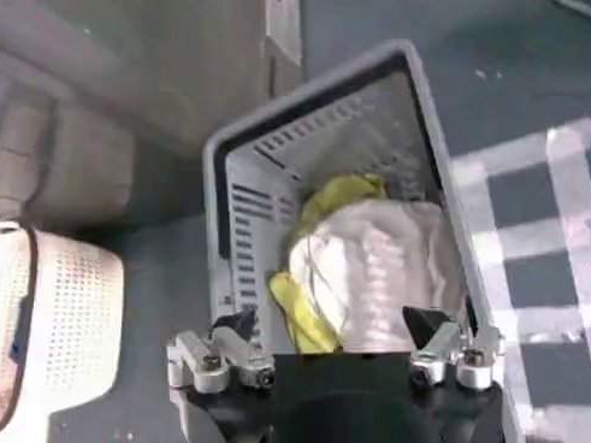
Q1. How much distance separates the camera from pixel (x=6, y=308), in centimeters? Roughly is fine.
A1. 78 cm

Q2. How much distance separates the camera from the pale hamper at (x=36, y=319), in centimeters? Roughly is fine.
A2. 65 cm

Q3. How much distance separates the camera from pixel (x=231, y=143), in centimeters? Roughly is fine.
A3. 48 cm

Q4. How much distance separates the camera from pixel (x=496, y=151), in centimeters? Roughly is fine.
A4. 50 cm

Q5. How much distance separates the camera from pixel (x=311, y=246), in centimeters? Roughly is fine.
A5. 48 cm

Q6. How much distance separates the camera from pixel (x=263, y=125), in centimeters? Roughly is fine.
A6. 46 cm

